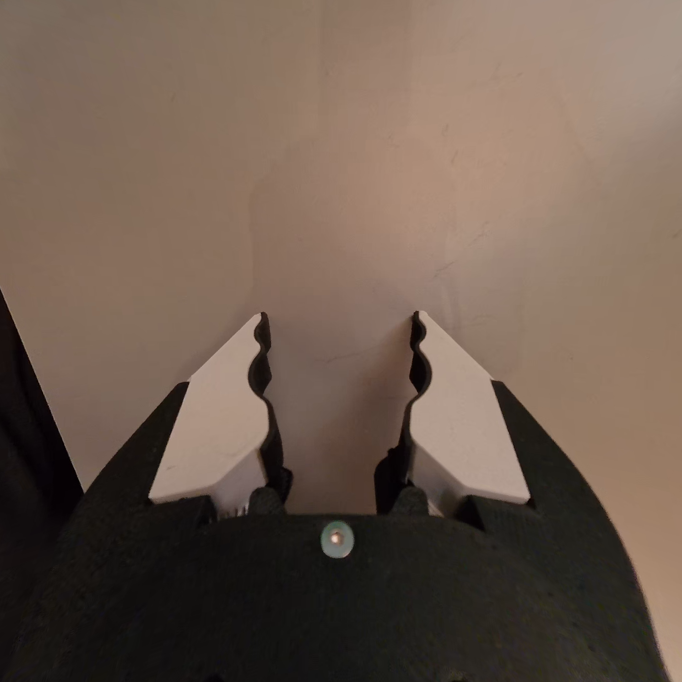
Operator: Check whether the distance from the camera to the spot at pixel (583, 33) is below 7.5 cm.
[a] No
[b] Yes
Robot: [a]
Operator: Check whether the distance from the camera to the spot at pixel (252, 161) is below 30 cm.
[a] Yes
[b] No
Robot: [a]
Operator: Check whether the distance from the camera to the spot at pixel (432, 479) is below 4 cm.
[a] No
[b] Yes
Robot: [a]
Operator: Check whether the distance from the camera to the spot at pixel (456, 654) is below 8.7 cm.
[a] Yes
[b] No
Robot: [a]
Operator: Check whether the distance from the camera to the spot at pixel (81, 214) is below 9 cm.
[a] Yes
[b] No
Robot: [b]
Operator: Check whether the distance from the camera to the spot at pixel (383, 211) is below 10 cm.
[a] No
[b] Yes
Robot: [a]
